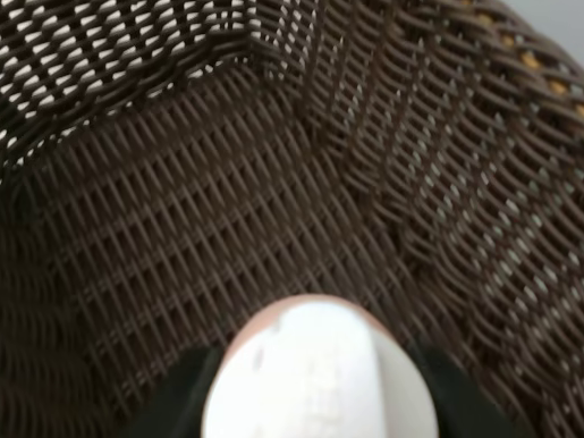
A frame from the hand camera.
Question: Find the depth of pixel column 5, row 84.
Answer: approx. 28.0 cm

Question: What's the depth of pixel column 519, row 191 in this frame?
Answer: approx. 21.1 cm

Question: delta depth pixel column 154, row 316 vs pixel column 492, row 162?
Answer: approx. 4.6 cm

